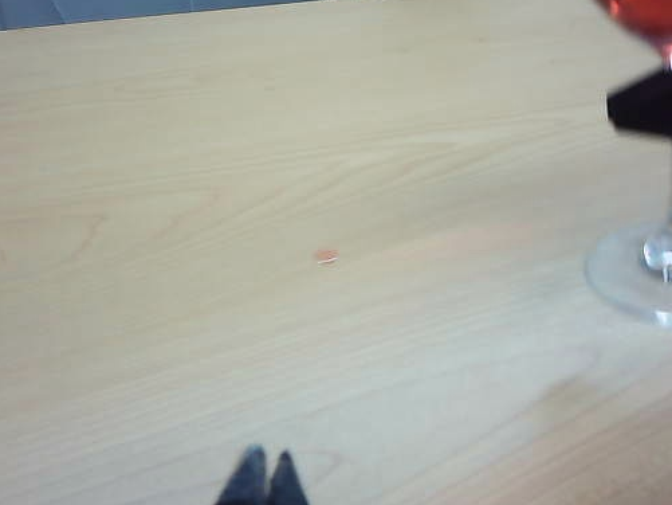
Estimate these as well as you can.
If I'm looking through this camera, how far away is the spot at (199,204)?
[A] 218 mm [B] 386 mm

B

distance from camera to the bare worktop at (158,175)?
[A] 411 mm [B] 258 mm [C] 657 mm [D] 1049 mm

A

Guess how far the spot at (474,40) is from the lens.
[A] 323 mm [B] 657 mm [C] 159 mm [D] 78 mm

B

